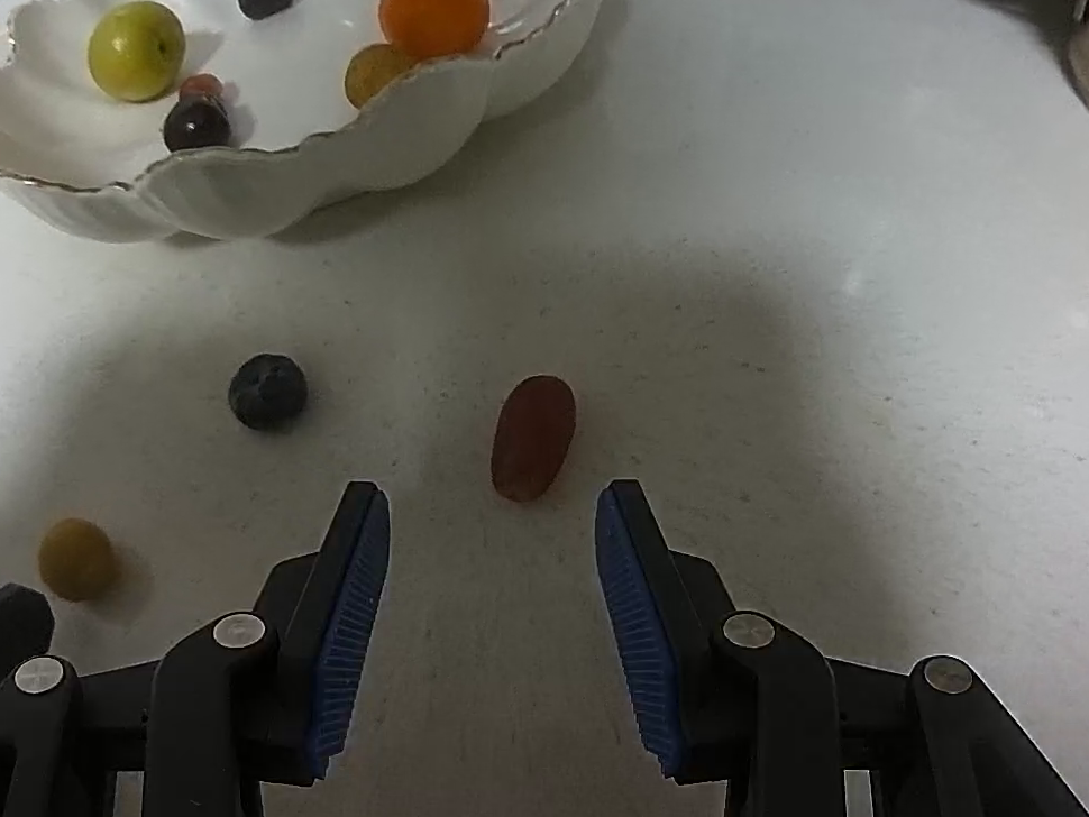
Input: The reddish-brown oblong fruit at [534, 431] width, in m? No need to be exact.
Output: Approximately 0.02 meters.
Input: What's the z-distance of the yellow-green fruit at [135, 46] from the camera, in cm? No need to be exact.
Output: I'd say 26 centimeters.
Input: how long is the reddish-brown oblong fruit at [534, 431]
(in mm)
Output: Roughly 31 millimeters at its longest.
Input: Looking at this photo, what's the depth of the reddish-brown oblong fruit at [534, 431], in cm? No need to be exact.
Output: That's 16 centimeters.
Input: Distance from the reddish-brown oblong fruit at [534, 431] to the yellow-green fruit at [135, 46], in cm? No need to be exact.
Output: Roughly 25 centimeters in a straight line.
